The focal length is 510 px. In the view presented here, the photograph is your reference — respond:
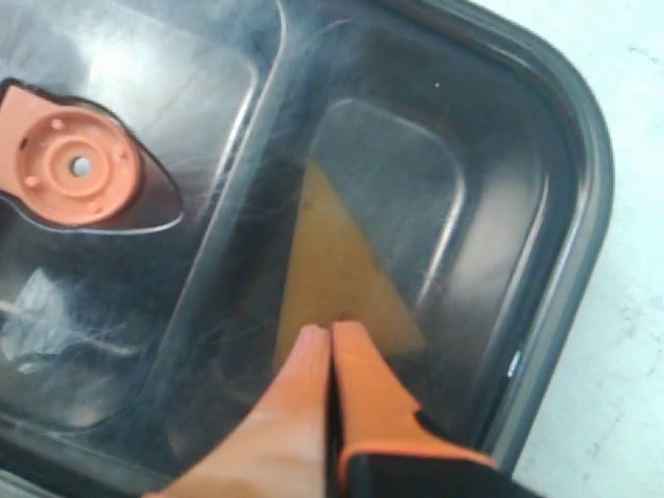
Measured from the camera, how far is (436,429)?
0.076 metres

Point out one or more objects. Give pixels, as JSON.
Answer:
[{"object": "yellow-orange cheese", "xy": [338, 259]}]

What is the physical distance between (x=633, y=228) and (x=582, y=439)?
0.243ft

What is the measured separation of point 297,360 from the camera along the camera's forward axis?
9.8 centimetres

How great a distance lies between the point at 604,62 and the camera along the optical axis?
17.1 cm

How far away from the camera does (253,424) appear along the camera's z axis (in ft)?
0.256

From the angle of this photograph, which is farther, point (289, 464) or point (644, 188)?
point (644, 188)

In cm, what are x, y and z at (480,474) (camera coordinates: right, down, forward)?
(1.8, 3.0, 6.2)

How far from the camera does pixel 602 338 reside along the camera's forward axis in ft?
0.576

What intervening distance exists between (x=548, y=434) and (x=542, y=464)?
1.1 cm

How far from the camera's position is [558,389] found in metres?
0.176

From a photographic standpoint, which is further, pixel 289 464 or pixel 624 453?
pixel 624 453

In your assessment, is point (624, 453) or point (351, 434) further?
point (624, 453)

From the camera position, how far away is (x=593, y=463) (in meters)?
0.178

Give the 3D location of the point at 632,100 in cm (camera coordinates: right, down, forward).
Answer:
(10.1, -4.3, 17.3)

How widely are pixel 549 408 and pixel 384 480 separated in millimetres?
137

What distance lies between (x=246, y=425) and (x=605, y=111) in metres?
0.156

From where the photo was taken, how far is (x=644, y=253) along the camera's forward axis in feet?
0.574
